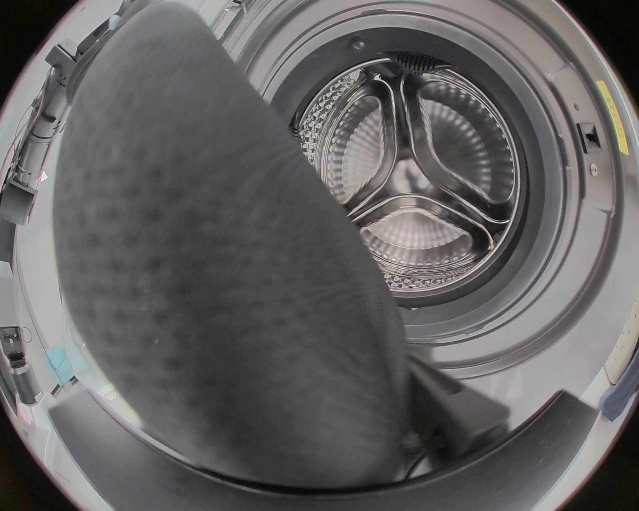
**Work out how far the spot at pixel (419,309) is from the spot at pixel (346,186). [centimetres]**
36.4 centimeters.

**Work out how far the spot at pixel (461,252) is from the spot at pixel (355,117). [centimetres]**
40.9 centimeters.

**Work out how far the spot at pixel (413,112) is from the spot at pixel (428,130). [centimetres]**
5.1 centimeters.

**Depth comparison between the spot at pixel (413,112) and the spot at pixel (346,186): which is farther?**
The spot at pixel (346,186).

